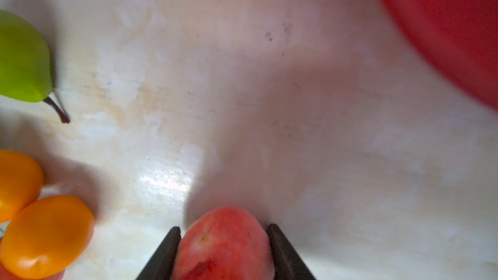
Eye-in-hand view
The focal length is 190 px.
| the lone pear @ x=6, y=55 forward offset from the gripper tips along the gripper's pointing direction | 1.3 centimeters |
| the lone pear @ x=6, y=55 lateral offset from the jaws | 8.0 centimeters left |
